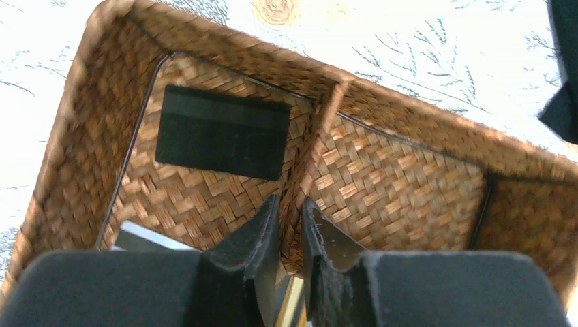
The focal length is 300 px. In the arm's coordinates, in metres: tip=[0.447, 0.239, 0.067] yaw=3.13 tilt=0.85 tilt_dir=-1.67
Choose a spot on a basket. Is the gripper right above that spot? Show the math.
Basket: pixel (424, 183)
Spot straight below the gripper: (290, 203)
Gap right in the picture ≈ 0.103 m
Gap up in the picture ≈ 0.004 m
Picture right, in the arm's axes = (cos(yaw), sin(yaw)) = (cos(3.13), sin(3.13)) = (-1.000, 0.012)
Picture up, in the arm's axes = (-sin(yaw), cos(yaw)) = (-0.012, -1.000)
Move = gap right · picture right + gap up · picture up = 0.103 · (-1.000, 0.012) + 0.004 · (-0.012, -1.000) = (-0.103, -0.003) m
Goal = tip + move = (0.447, 0.239) + (-0.103, -0.003) = (0.344, 0.236) m
Length of the move = √((-0.103)² + (-0.003)²) = 0.103 m
Lined up (within 0.02 m)? 0.103 ≥ 0.02, so no
